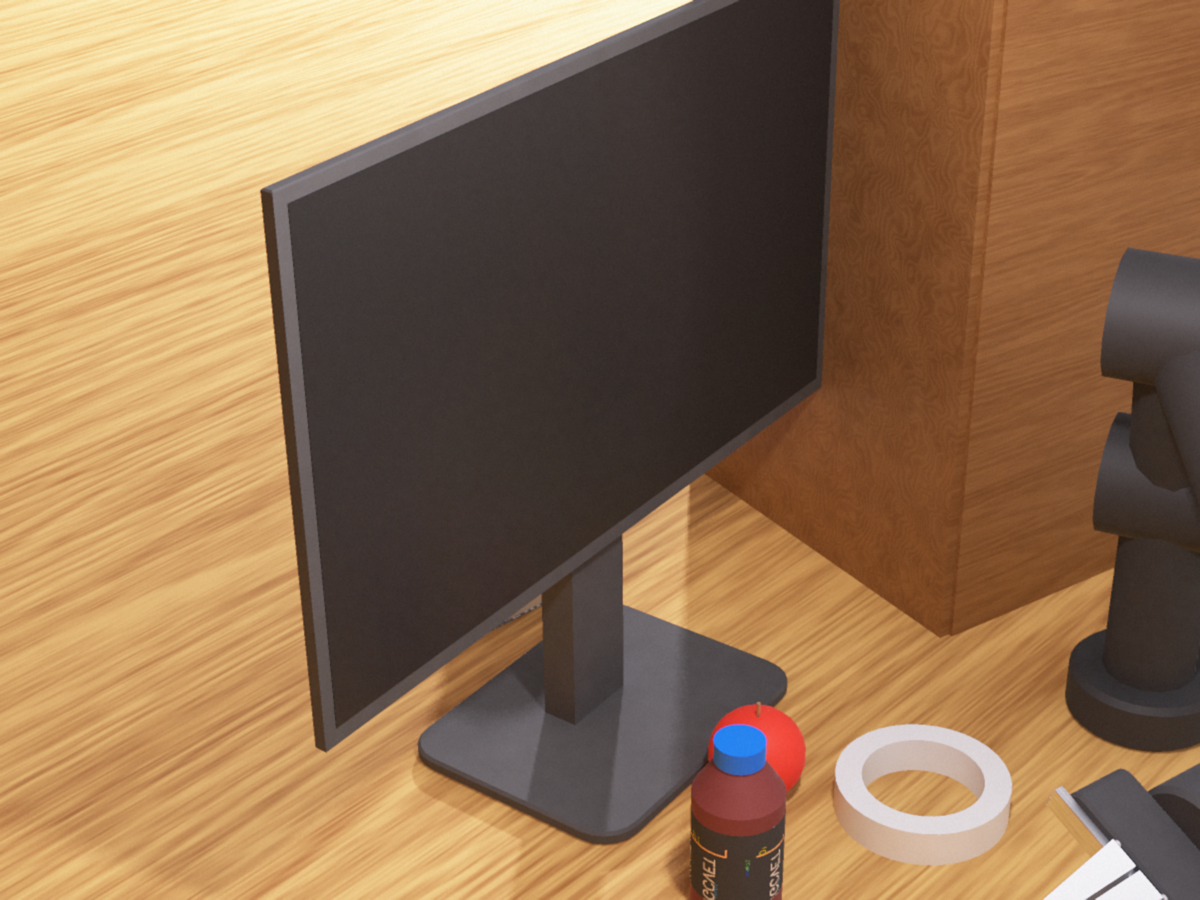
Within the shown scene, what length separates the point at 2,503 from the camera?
1.608m

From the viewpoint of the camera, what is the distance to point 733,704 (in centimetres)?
134.6

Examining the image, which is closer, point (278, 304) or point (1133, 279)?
point (278, 304)

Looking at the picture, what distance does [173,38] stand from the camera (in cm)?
266.0

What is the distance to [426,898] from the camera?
3.930ft

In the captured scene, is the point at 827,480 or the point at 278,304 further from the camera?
the point at 827,480

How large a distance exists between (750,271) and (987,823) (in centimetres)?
38.4

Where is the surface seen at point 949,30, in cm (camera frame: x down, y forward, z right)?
(-25.9, 124.6, 21.5)

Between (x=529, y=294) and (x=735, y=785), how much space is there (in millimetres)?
299

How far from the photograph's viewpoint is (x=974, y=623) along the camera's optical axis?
1439mm

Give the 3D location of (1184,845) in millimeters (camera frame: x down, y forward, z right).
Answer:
(196, 1003, 290)

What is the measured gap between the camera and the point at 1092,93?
1.282 meters

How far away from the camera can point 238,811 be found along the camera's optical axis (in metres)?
1.270

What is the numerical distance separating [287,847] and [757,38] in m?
0.577

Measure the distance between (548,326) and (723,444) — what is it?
249 mm

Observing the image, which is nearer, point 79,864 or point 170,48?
point 79,864

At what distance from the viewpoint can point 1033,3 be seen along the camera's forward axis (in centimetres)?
122.0
